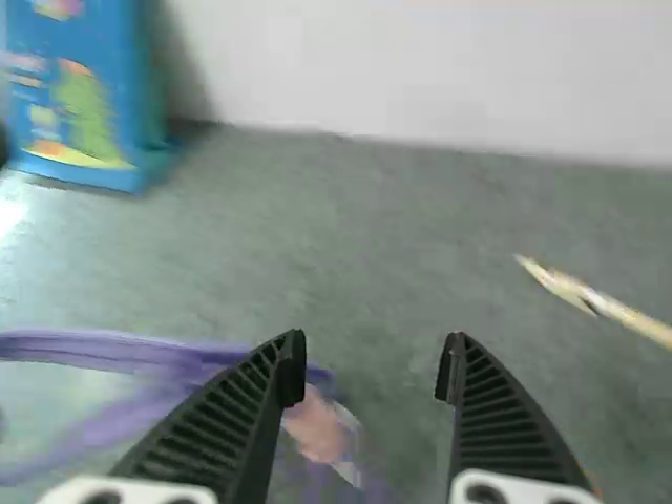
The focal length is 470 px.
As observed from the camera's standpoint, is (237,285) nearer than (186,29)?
Yes

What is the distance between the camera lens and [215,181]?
1.525 ft

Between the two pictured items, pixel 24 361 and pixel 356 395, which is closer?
pixel 356 395

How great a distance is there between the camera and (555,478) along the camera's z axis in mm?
77

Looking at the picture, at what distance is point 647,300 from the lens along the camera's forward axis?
307 millimetres

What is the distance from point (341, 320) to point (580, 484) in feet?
0.884

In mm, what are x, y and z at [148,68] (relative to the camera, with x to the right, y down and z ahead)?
(-203, -189, 487)

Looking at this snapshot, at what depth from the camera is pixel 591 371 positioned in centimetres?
28.8

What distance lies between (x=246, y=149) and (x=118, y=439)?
0.289 m

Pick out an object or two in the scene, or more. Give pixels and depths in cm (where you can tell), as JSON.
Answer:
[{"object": "purple band", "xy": [101, 351]}, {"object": "blue box", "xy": [79, 95], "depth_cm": 47.3}]

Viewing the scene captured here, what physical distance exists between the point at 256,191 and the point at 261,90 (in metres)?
0.133

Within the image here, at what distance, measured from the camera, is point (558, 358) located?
11.66 inches

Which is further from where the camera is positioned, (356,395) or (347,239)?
(347,239)

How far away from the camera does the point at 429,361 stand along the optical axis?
1.020 ft

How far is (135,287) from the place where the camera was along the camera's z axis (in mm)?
399

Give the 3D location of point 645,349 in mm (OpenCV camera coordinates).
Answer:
(182, 58, 289)

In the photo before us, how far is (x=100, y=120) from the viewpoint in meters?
0.476

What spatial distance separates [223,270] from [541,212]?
25.8cm
